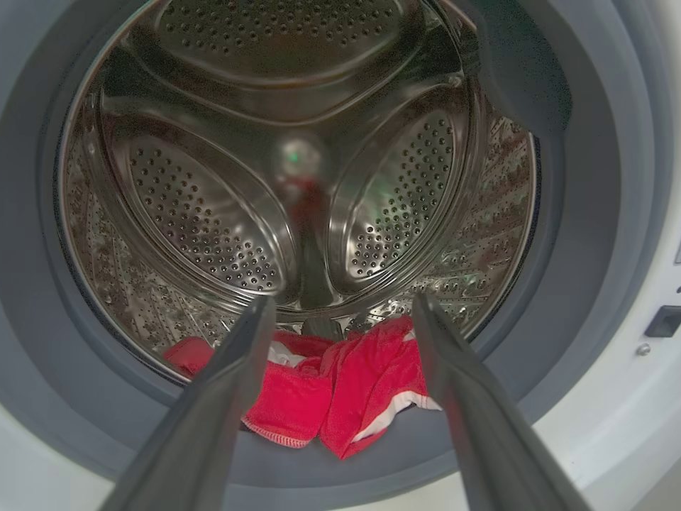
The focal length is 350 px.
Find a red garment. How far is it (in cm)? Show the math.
Location: (334, 394)
Edge pixels: (333, 344), (346, 457)
Apparent size = sqrt((346 - 333)^2 + (457 - 344)^2) = 114 px
Physical size: about 9.2 cm
Depth = focal length * physical size / apparent size = 350 * 9.2 / 114 = 28.2 cm
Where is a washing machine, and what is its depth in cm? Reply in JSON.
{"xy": [624, 196], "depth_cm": 15.2}
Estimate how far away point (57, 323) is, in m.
0.175
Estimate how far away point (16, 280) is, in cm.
14.7
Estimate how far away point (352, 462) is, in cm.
23.9
